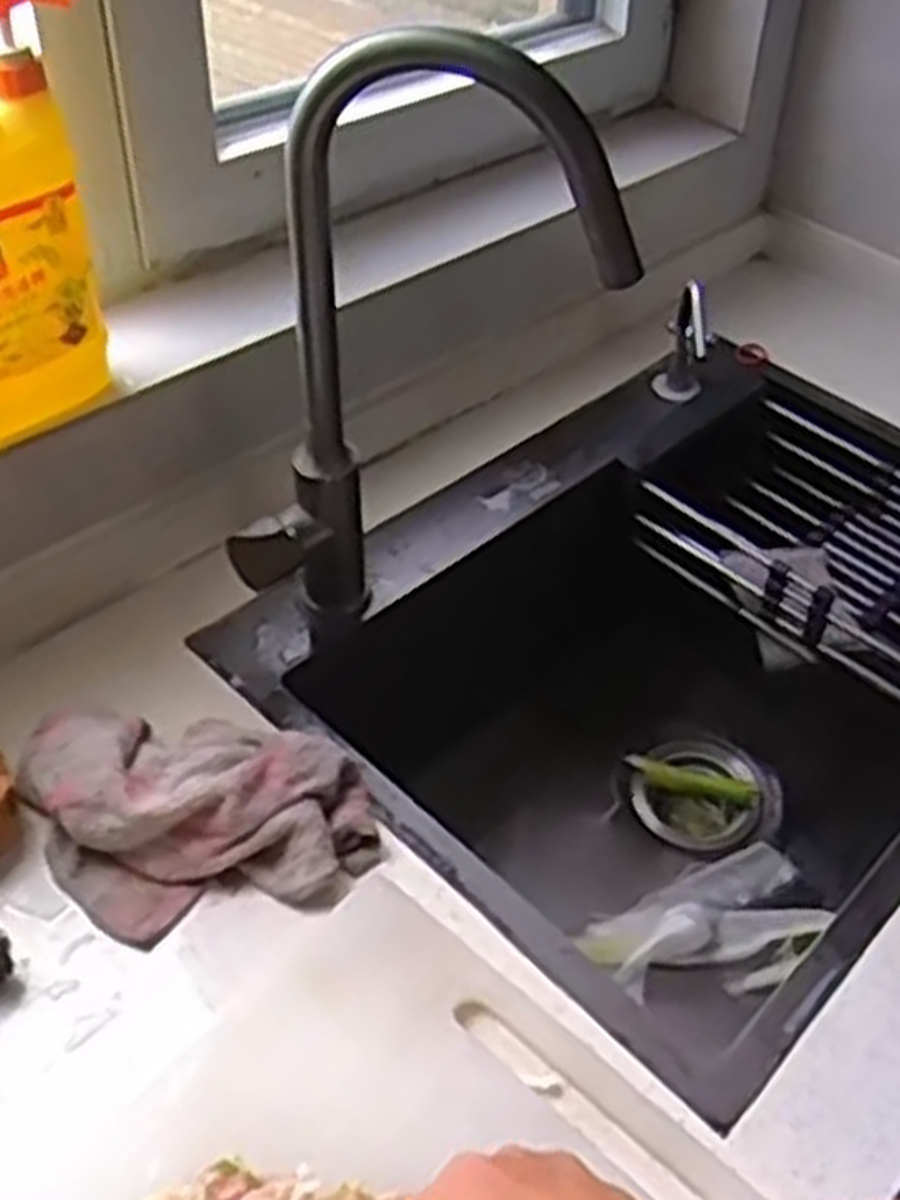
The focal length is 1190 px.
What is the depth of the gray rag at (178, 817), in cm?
65.4
